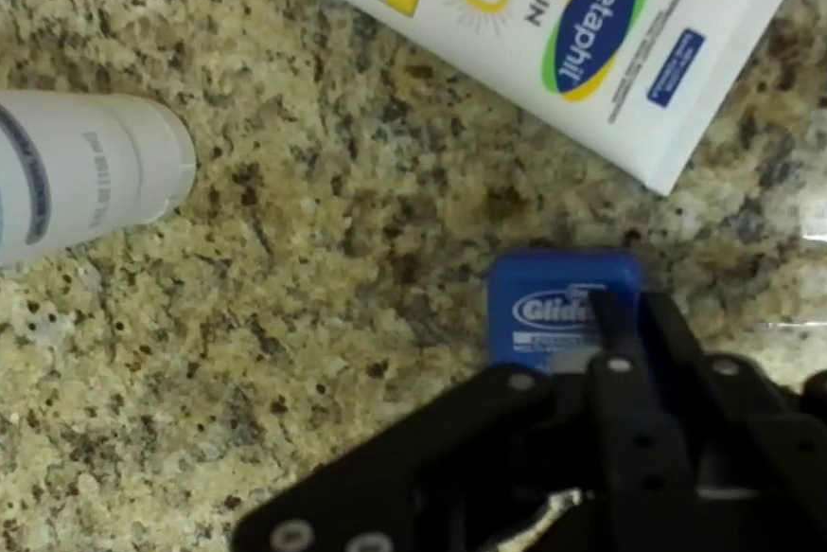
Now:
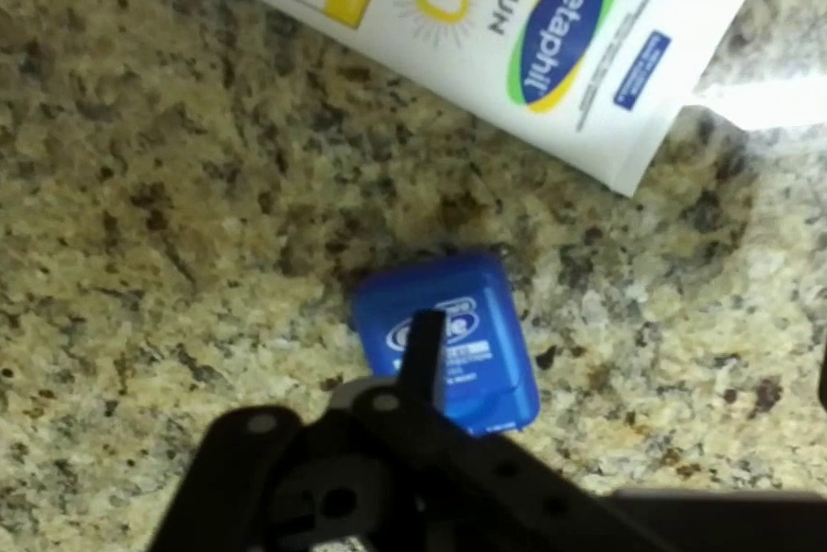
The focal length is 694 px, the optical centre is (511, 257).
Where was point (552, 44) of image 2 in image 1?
[586, 38]
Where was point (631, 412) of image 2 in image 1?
hidden
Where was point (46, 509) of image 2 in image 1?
[129, 464]
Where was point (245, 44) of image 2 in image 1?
[334, 44]
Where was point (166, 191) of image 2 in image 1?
[259, 171]
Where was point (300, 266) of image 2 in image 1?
[360, 248]
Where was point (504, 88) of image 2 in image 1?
[540, 76]
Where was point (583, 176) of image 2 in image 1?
[621, 174]
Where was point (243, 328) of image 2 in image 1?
[307, 303]
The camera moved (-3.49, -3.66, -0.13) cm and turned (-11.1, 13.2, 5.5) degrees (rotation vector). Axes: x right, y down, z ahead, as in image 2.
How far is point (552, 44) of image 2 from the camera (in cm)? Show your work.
Match in image 1: (586, 38)
Lens distortion: small
Without the rotation = (586, 38) rotated by (11.1, -13.2, -5.5) degrees = (394, -123)
Disparity in y = -123 − 44 = -167 px
Pixels from centre = -123 − 257 = -380 px
Depth = (focal length × move down − pixels from centre × move ahead) ÷ disparity = (694 × (-3.66) − (-380) × (-0.13)) ÷ (-167) = (-2540.04 − 49.4) ÷ (-167) = -2589.44 ÷ (-167) = 15.5 cm
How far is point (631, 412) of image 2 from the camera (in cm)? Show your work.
Match in image 1: hidden, so can't triangulate
Depth ≈ 21.0 cm
